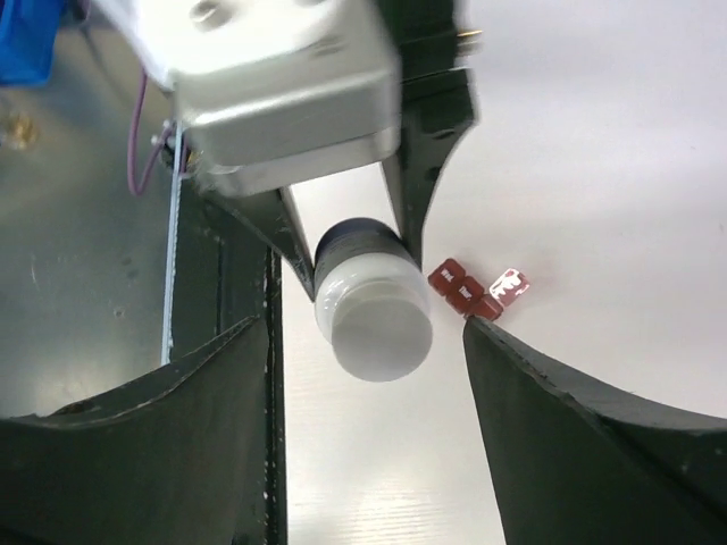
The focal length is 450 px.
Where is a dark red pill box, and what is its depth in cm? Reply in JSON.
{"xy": [468, 288], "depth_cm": 49.9}
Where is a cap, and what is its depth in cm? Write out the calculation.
Location: (375, 324)
Endpoints: (333, 346), (427, 317)
Size in pixels = √((427 − 333)² + (346 − 317)²) = 98 px
Real size ≈ 3.8 cm
Depth = focal length × real size / size in pixels = 450 × 3.8 / 98 = 17.4 cm
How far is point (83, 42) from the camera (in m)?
0.674
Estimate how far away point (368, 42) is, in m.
0.081
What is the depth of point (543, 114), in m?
0.573
